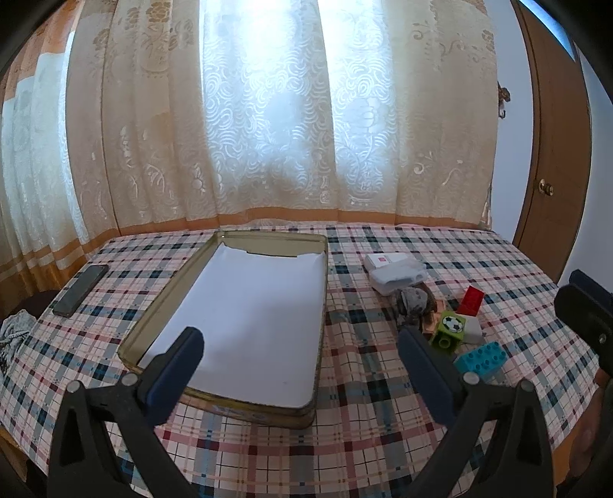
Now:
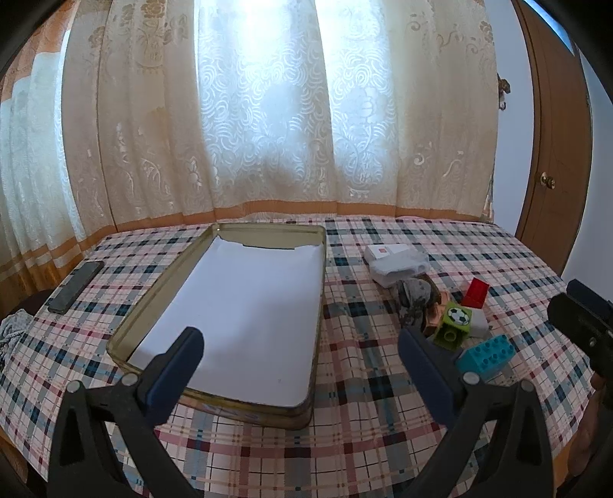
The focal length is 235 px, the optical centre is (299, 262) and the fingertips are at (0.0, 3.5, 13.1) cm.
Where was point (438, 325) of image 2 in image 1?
[433, 332]
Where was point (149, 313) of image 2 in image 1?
[157, 319]
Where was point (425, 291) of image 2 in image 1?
[422, 300]
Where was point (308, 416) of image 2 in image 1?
[311, 416]
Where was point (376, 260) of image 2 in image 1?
[376, 269]
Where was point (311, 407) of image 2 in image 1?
[314, 408]
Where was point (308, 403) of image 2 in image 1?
[313, 405]
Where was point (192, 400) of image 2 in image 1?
[202, 402]
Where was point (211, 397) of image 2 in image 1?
[221, 398]
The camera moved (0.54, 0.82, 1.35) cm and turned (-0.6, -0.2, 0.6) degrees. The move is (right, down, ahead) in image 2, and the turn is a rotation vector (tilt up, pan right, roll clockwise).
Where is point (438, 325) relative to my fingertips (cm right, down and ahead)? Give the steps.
Same point in image 1: (433, 332)
Lens distortion: too large to triangulate
Depth by eye ≈ 20.3 cm
Right of the camera ≈ 14.1 cm
Down from the camera ≈ 6.4 cm
Offset = (right, down, depth) - fingertips = (14.1, 6.4, 20.3) - (0.0, 3.5, 13.1) = (14.1, 2.9, 7.2) cm
Between the fingers? no
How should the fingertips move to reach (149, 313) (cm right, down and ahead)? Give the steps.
Same point in image 1: (157, 319)
Lens distortion: too large to triangulate
Depth by eye ≈ 23.2 cm
Right of the camera ≈ -17.8 cm
Down from the camera ≈ 6.1 cm
Offset = (right, down, depth) - fingertips = (-17.8, 6.1, 23.2) - (0.0, 3.5, 13.1) = (-17.8, 2.6, 10.1) cm
Between the fingers? no
